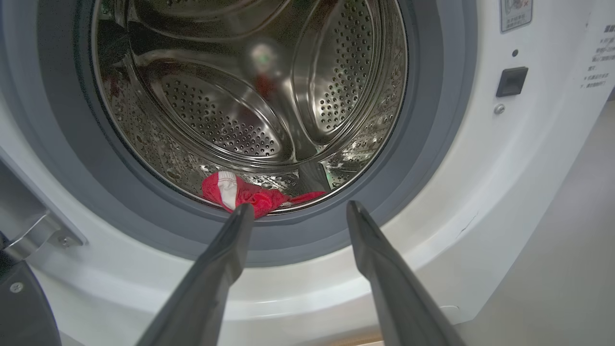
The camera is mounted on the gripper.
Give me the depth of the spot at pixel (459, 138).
21.2 centimetres.
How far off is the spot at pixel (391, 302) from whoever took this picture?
6.4 centimetres.
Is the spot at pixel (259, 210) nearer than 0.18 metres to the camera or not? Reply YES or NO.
NO.
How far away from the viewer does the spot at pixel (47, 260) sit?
20.3 centimetres.
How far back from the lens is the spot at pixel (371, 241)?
8.2 centimetres.
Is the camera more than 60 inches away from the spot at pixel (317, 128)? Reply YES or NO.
NO.
